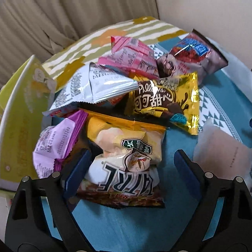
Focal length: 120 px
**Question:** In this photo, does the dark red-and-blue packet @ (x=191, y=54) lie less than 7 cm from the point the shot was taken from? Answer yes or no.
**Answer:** no

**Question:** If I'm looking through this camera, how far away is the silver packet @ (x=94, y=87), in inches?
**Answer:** 4.5 in

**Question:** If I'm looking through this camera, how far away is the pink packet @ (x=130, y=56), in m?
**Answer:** 0.158 m

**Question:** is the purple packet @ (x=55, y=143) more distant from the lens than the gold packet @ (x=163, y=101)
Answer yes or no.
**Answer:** no

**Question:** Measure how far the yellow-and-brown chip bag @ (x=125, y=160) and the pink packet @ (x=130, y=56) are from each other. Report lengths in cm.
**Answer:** 14.7 cm

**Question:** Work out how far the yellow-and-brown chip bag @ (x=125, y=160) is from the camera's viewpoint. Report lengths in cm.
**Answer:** 9.2 cm

